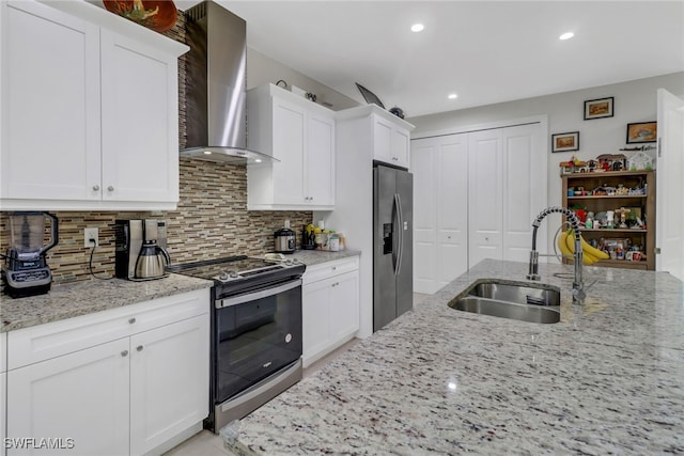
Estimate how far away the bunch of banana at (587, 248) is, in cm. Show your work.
Edge pixels: (560, 231), (602, 260)
Physical span ≈ 32.5 cm
Span in pixels = sqrt((602 - 560)^2 + (260 - 231)^2) = 51 px
Focal length ≈ 330 px
Depth = focal length * physical span / span in pixels = 330 * 32.5 / 51 = 210.3 cm
